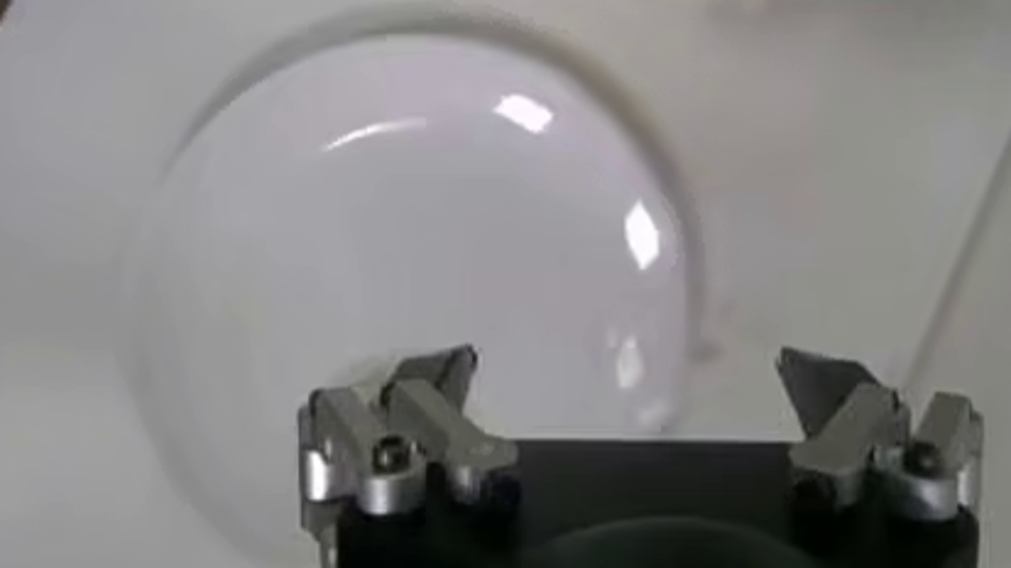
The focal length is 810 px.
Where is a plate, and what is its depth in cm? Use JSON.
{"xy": [412, 204], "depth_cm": 47.7}
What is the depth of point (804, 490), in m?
0.15
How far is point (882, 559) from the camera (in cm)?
13.4
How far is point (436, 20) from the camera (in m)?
0.48
